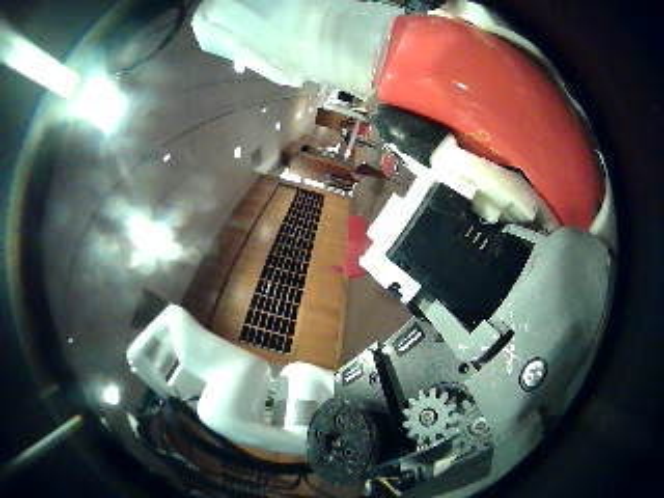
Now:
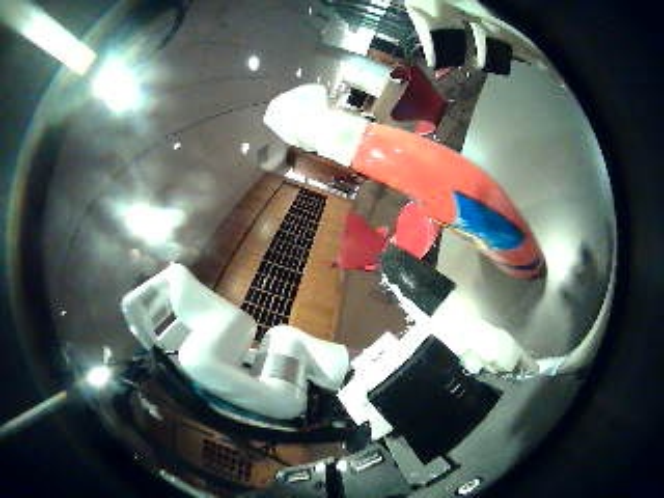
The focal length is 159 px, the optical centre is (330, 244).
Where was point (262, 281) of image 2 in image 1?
[266, 286]
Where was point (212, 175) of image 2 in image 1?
[207, 182]
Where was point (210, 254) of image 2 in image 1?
[211, 262]
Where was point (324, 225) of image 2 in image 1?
[324, 224]
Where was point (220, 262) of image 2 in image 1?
[222, 271]
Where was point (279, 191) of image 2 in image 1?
[275, 193]
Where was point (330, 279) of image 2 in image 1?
[334, 280]
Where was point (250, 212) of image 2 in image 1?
[248, 217]
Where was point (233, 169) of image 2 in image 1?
[228, 174]
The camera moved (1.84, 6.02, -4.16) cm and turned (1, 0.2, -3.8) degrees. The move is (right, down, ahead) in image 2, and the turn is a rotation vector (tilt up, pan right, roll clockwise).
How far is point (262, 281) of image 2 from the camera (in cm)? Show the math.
Same point in image 1: (266, 286)
Lens distortion: small
With the camera's turn undone = (266, 286) rotated by (-1, -0.2, 3.8) degrees = (262, 285)
Parallax in y = 285 - 281 = 4 px, too small to triangulate
Estimated depth ≈ 276.7 cm
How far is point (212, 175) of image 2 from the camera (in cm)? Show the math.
Same point in image 1: (207, 182)
Lens distortion: too large to triangulate
Estimated depth ≈ 225.8 cm
